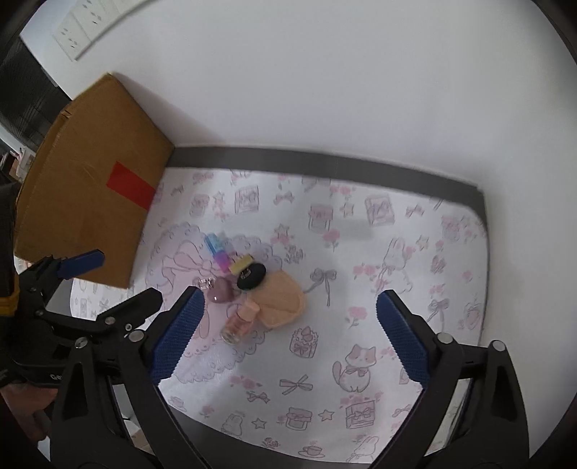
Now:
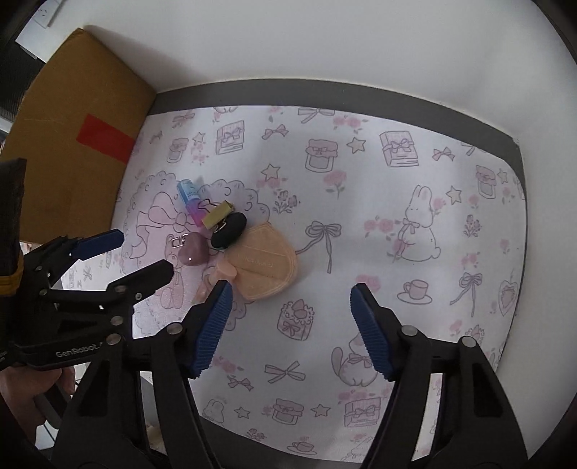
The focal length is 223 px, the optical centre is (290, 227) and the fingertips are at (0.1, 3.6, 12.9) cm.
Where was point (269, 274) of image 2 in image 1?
[284, 308]
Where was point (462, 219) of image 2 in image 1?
[429, 260]
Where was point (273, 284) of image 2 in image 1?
[288, 315]
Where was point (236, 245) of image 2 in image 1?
[259, 287]
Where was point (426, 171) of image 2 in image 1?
[400, 227]
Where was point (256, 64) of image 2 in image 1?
[267, 135]
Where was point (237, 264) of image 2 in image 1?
[260, 302]
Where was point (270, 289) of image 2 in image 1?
[285, 319]
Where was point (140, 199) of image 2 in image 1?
[164, 245]
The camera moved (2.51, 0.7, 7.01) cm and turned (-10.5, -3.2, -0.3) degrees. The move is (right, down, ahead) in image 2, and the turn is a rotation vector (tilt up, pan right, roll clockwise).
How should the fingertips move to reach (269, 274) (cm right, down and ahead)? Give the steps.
Match in image 1: (284, 308)
Lens distortion: small
With the camera's turn undone = (284, 308) rotated by (10.5, 3.2, 0.3) degrees = (296, 264)
Disparity in x = 296 - 269 = 27 px
Pixels from centre = 296 - 290 = 6 px
Depth = (focal length · move right - pixels from centre · move ahead) / disparity = (223 · 2.51 - 6 · 7.01) / 27 = (559.73 - 42.06) / 27 = 517.67 / 27 = 19.2 cm
Right of the camera = (x - centre x) · depth / focal length = (269 - 290) · 19.2 / 223 = -1.8 cm
Down from the camera = (y - centre y) · depth / focal length = (274 - 227) · 19.2 / 223 = 4.0 cm
From the fingertips = (right, down, depth) - fingertips = (-1.8, 4.0, 19.2) - (0.1, 3.6, 12.9) = (-1.9, 0.4, 6.3) cm
Between the fingers? no
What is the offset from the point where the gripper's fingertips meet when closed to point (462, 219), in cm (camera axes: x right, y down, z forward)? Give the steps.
Match in image 1: (429, 260)
Lens distortion: too large to triangulate
Depth by eye ≈ 17.2 cm
Right of the camera ≈ 17.2 cm
Down from the camera ≈ -0.8 cm
From the fingertips = (right, down, depth) - fingertips = (17.2, -0.8, 17.2) - (0.1, 3.6, 12.9) = (17.1, -4.4, 4.3) cm
Between the fingers? no
